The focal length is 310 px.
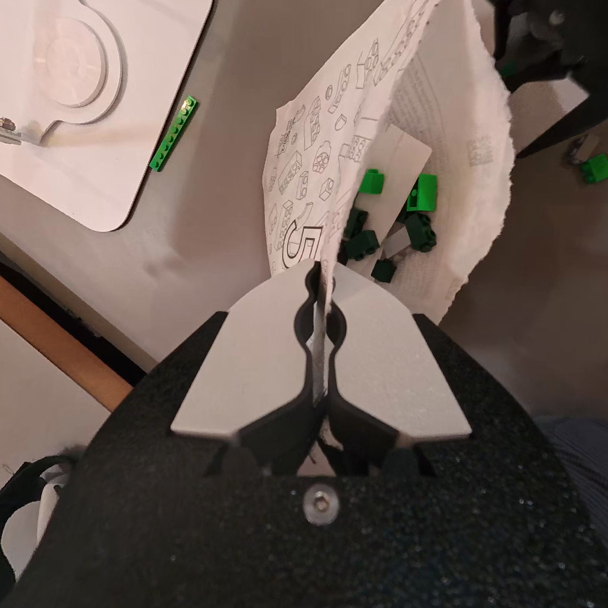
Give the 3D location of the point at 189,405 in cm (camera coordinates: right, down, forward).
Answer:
(-2.5, 2.2, 7.1)

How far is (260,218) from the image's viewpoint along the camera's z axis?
25.4 cm

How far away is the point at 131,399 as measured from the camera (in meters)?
0.073

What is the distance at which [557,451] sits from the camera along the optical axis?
0.216m

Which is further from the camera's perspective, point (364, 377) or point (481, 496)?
point (364, 377)

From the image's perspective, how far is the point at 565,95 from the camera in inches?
5.33

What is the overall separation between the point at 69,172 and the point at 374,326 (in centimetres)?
31.0

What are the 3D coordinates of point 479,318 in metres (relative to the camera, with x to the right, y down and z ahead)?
(0.137, 0.011, 0.238)

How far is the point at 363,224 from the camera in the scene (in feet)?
0.545

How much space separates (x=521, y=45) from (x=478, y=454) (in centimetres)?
23.5

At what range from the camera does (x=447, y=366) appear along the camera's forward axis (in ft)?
0.257

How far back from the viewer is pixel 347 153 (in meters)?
0.111

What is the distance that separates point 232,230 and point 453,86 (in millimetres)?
189

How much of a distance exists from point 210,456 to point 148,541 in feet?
0.051

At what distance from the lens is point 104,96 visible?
0.807 ft

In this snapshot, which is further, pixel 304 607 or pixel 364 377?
pixel 364 377

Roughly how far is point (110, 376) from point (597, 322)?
0.393 m

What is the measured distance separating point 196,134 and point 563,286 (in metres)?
0.302

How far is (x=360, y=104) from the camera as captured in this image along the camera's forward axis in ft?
0.365

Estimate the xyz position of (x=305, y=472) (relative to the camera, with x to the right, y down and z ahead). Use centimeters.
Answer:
(0.3, 15.5, 30.3)
